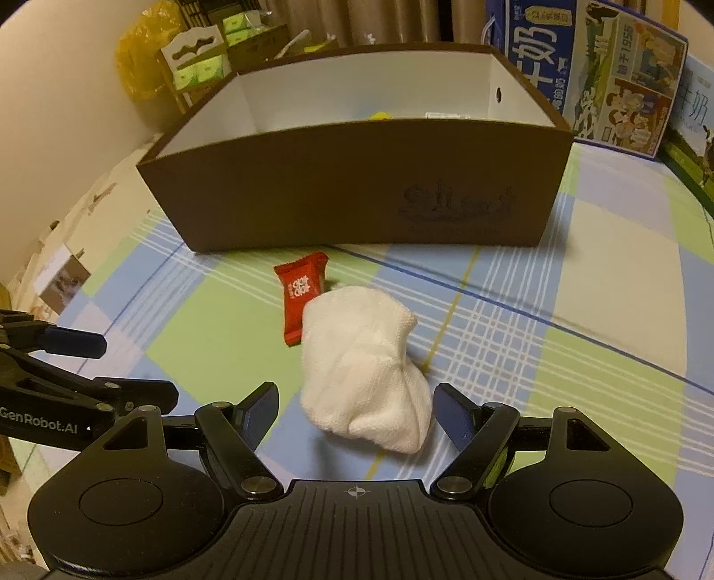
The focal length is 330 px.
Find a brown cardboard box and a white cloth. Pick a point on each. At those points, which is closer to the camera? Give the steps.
Brown cardboard box: pixel (279, 158), depth ≈ 21.5 cm
White cloth: pixel (363, 387), depth ≈ 14.0 cm
Comparison: 14.0 < 21.5
Closer: white cloth
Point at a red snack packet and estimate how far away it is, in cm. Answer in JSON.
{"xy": [303, 276], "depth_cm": 24.8}
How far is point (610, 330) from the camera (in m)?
0.21
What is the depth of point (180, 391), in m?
0.23
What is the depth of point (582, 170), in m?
0.32
